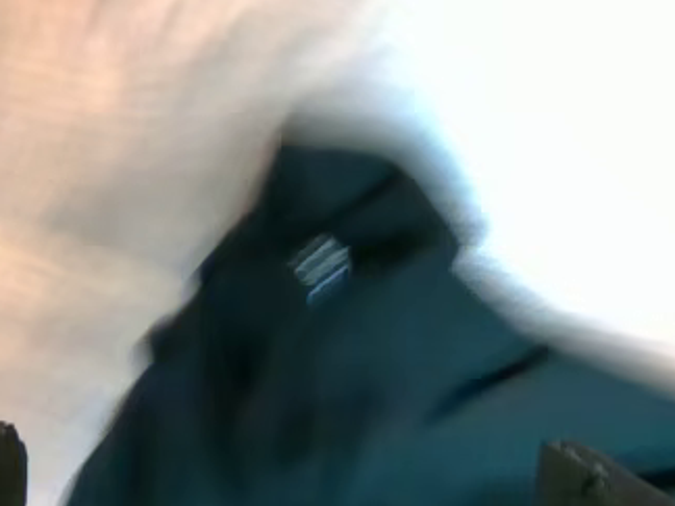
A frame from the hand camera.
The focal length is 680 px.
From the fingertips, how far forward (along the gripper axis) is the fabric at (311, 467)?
17 cm.
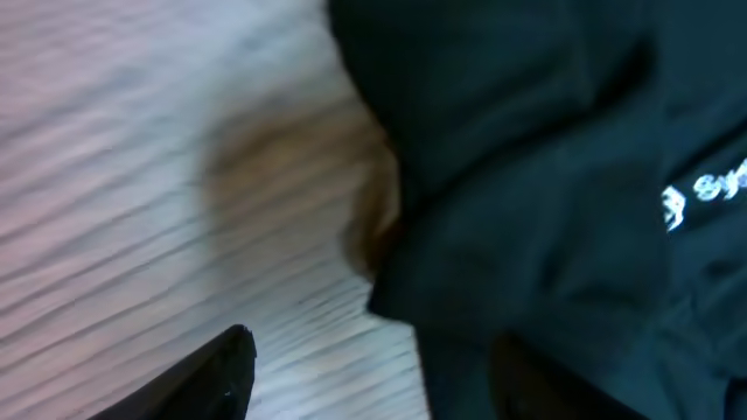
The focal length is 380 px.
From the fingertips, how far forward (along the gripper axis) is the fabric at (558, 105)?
6 cm.
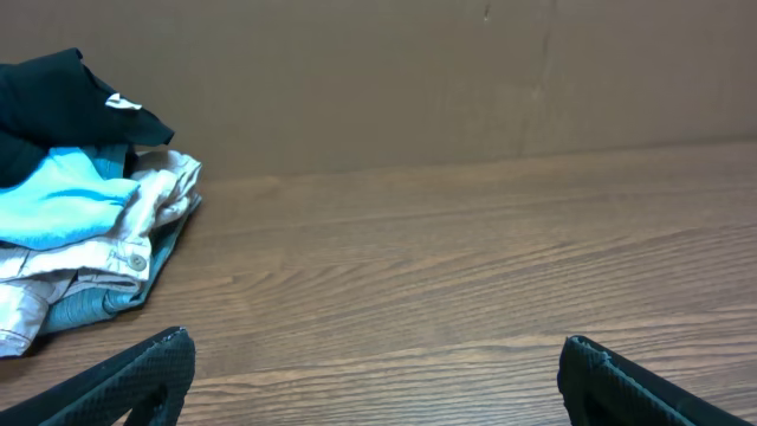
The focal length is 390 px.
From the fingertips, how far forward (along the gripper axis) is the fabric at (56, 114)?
25 cm.
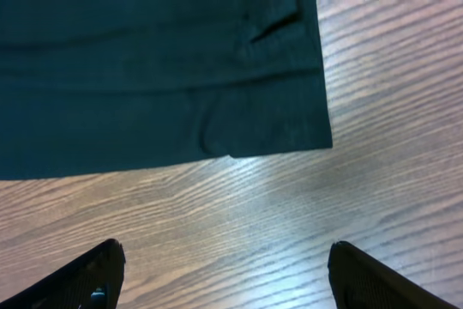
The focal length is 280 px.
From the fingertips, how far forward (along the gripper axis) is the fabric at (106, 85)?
20 cm.
